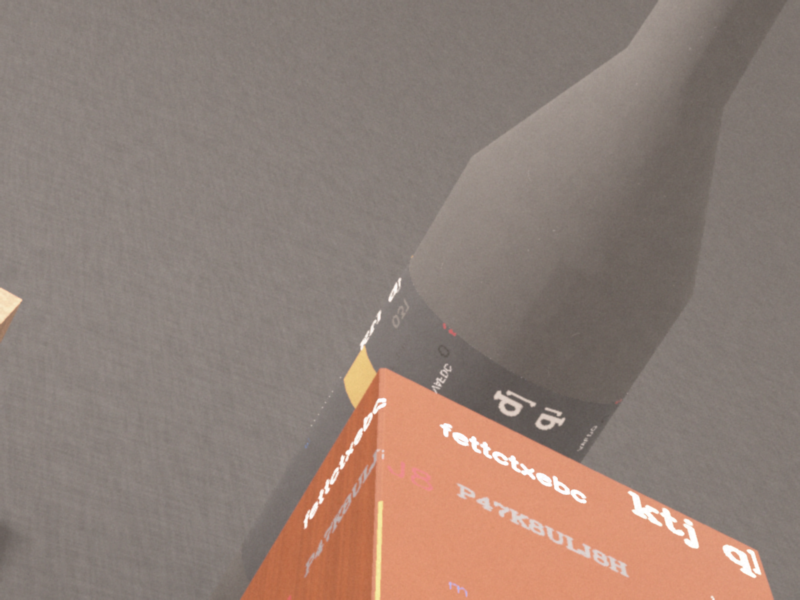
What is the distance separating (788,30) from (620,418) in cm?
165.8

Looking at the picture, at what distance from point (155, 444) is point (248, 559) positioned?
0.129 m

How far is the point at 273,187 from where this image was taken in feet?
3.143

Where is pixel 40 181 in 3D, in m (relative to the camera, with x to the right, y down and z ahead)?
(-0.166, -0.055, 0.815)

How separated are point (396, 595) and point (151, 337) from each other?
51.9cm

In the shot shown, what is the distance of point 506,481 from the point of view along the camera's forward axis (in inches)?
10.95

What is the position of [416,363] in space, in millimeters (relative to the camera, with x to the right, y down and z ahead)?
(5, 18, 505)

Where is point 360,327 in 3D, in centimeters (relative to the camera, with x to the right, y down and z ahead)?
(-1.9, 1.3, 85.9)

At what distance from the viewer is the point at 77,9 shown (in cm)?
104.2

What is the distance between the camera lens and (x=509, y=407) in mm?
498

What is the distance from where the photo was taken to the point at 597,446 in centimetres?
88.2

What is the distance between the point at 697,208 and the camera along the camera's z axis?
0.496 metres

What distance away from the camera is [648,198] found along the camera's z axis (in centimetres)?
48.4

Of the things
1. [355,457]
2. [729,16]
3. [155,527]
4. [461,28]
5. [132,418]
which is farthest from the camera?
[461,28]

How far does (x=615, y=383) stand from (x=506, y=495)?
0.777 feet

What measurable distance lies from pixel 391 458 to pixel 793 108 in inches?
69.90

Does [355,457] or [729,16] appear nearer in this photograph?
[355,457]

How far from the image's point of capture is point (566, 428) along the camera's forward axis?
507 millimetres

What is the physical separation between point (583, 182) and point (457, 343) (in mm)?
58

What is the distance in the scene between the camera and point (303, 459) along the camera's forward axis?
1.771ft

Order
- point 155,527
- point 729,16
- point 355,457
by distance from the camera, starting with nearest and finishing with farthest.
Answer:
point 355,457 → point 729,16 → point 155,527

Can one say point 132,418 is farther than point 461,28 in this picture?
No
